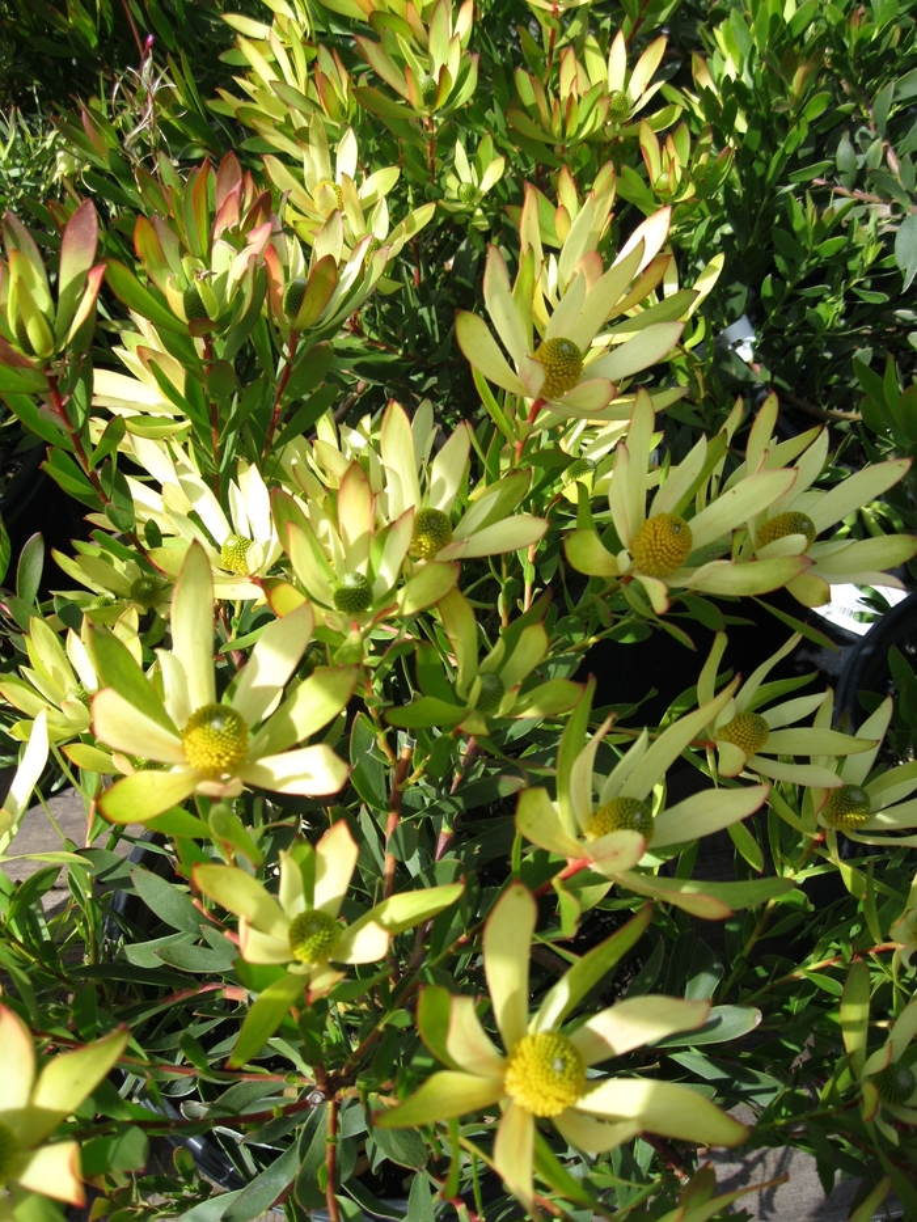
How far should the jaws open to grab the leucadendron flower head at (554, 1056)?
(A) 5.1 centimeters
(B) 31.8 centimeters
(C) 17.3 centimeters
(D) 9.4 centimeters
D

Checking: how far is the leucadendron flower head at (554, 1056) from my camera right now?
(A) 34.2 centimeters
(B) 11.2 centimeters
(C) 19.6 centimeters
A

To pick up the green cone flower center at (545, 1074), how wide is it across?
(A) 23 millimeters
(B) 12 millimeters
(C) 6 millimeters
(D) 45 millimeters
A

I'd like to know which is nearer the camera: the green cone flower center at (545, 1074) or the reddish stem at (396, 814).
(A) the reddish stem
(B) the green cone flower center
B

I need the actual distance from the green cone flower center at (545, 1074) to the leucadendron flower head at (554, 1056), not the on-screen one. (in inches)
0.2 inches

